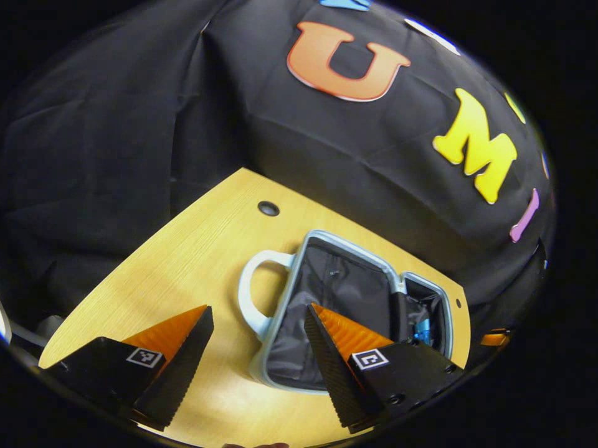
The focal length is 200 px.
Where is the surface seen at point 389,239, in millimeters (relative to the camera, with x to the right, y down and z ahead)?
(300, 58, 605)

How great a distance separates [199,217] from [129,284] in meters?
0.185

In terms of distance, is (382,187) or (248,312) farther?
(382,187)

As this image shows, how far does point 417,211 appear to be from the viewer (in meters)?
0.517

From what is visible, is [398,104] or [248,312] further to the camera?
[398,104]

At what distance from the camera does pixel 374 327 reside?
0.264 meters

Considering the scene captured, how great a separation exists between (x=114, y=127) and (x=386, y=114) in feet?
2.187

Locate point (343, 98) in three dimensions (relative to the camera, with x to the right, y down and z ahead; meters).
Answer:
(0.121, -0.335, 0.370)

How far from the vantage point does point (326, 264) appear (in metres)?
0.334

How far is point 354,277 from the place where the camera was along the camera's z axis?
33.7cm

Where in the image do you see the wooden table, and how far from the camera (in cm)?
[179,261], 24.2 cm

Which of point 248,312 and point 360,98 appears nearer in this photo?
point 248,312

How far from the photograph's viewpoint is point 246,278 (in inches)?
8.68

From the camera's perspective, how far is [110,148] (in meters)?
0.290

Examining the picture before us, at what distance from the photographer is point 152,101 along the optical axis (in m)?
0.301

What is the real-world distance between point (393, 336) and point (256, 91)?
0.658 metres

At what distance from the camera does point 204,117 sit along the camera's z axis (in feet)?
1.419

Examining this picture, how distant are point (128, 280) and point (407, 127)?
641 mm
